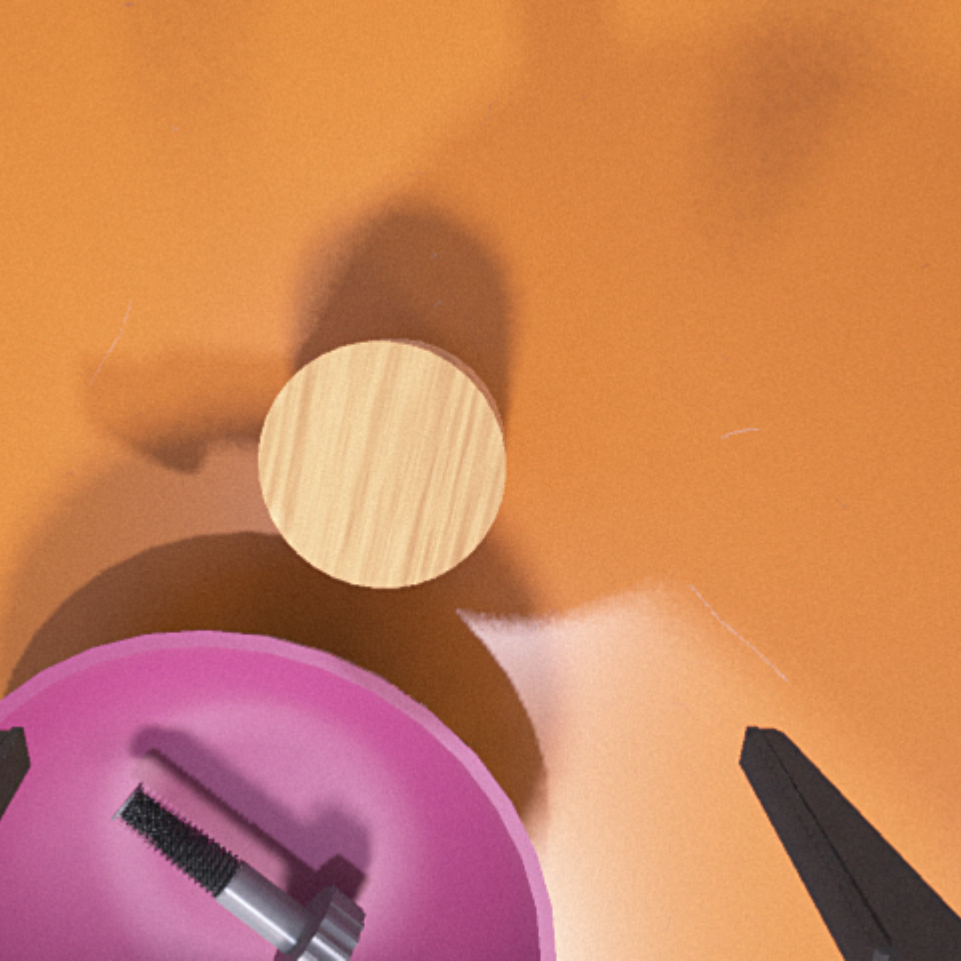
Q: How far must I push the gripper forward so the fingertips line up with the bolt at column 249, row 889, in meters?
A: 0.046
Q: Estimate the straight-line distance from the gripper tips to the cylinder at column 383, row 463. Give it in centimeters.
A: 6.0
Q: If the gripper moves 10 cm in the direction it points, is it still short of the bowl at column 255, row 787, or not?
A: No
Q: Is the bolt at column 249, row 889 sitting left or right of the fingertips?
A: left
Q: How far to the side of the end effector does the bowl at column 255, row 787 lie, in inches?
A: 1.3 left
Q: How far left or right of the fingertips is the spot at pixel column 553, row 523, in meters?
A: 0.035 right
